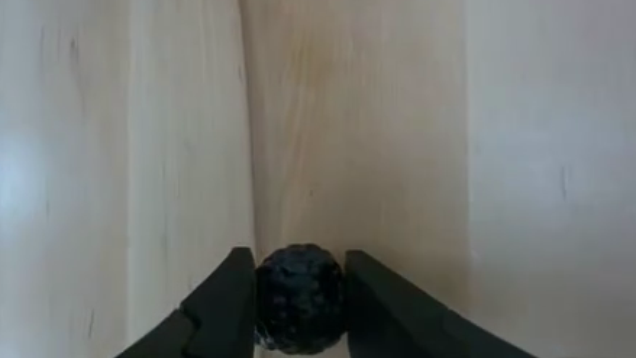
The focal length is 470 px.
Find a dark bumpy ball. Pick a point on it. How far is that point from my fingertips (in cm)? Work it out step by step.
Where the fingertips would meet: pixel (298, 270), depth ≈ 11.0 cm
Dark bumpy ball: pixel (297, 299), depth ≈ 10.1 cm
Ahead = object depth − fingertip depth = 10.1 − 11.0 = -0.9 cm
Right of the fingertips ≈ -0.1 cm
Down from the fingertips ≈ 0.5 cm
Total distance = √(ahead² + right² + down²) = √((-0.9)² + (-0.1)² + 0.5²) = 1.0 cm
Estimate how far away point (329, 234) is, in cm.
11.5
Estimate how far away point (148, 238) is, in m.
0.13
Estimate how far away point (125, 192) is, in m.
0.13
